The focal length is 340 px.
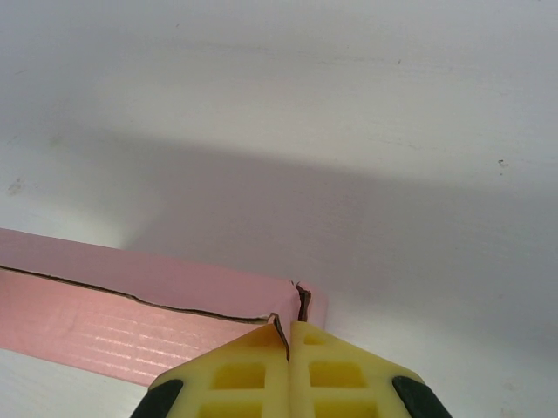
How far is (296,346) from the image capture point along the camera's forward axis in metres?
0.077

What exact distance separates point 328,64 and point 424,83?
68 mm

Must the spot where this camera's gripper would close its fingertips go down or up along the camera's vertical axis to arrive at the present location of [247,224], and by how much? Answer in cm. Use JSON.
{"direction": "up", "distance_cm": 2.5}

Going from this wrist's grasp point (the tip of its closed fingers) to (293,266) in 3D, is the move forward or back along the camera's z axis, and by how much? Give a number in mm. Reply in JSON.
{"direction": "forward", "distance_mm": 119}

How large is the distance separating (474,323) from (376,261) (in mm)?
60

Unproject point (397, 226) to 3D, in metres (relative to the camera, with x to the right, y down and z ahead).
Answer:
(0.070, 0.011, 0.205)

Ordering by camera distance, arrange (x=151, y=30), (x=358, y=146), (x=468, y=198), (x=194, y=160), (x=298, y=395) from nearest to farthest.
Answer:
(x=298, y=395), (x=468, y=198), (x=358, y=146), (x=194, y=160), (x=151, y=30)

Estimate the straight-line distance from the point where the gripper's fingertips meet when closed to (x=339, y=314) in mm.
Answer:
113

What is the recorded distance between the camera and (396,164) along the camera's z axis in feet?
0.707

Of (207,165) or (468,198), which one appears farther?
(207,165)

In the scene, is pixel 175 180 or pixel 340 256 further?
pixel 175 180

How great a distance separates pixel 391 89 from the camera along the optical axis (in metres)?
0.230

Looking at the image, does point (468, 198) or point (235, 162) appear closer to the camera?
point (468, 198)

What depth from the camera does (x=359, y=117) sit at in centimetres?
23.0

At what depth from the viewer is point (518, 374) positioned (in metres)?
0.171

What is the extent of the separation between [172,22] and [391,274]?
276 millimetres

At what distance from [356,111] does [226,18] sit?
14.3 cm

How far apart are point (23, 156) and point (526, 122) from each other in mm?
381

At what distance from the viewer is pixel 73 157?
0.279 meters

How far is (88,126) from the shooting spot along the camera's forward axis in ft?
0.931

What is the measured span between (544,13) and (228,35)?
22.2cm

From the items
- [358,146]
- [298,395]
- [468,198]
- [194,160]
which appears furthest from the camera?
[194,160]

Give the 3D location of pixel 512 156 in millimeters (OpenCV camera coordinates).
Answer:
(138, -31, 201)

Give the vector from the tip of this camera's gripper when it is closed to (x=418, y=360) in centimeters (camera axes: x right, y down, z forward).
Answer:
(7.3, 4.7, 8.9)

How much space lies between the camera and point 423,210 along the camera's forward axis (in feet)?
0.669

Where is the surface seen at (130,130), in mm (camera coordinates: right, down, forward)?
(-121, -63, 273)

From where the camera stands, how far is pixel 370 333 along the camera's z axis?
0.630ft
